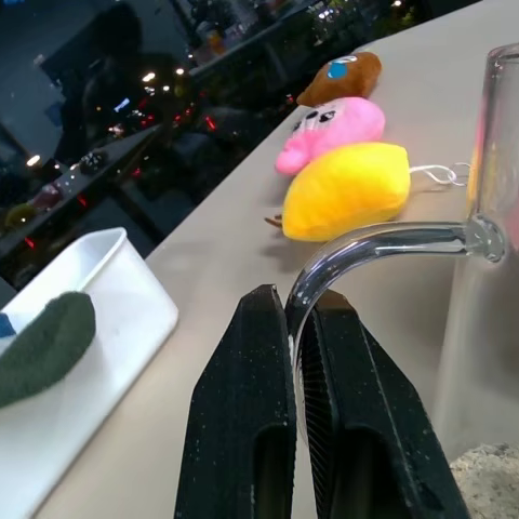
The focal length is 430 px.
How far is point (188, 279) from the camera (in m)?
0.402
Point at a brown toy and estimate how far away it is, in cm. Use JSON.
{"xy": [342, 77], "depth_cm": 48.1}
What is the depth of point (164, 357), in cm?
32.4
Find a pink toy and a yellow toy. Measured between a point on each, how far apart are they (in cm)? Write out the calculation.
Pink toy: pixel (337, 124), depth ≈ 37.4 cm
Yellow toy: pixel (346, 191), depth ≈ 28.0 cm
Gap in the image plane ≈ 7.6 cm
Depth gap = 37.4 − 28.0 = 9.4 cm
Total distance = √(gap in the image plane² + depth gap²) = √(7.6² + 9.4²) = 12.1 cm
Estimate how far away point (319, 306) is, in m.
0.080
